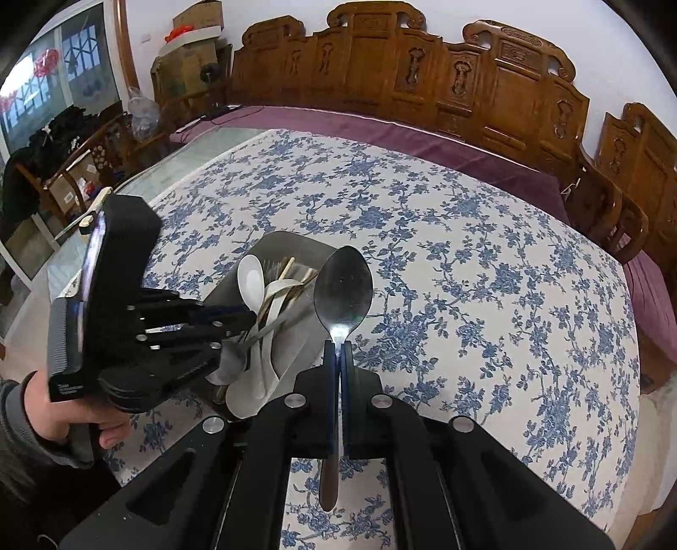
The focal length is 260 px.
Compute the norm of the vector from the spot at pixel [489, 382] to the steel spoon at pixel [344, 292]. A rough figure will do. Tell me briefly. Estimated: 226 mm.
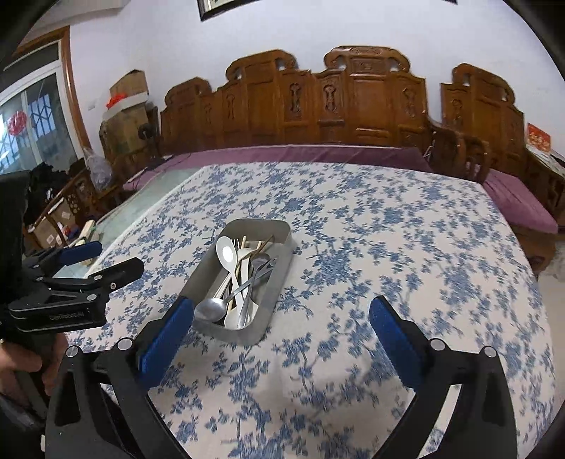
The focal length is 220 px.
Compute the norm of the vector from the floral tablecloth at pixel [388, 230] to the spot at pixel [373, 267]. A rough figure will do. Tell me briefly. Estimated: 109 mm.
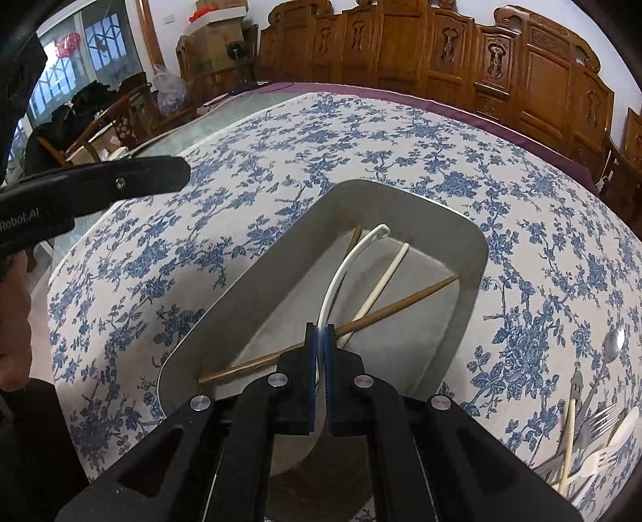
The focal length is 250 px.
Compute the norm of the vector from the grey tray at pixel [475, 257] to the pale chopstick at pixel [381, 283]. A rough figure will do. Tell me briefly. Estimated: 75 mm.
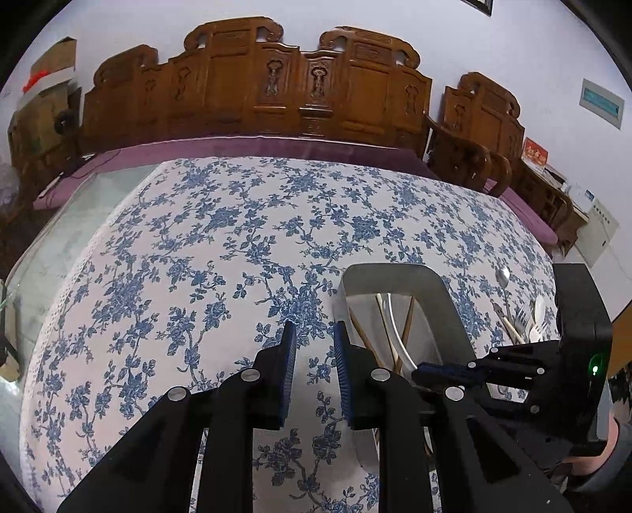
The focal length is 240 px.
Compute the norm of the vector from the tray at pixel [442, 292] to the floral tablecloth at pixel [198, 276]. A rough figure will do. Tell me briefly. Estimated: 294 mm.
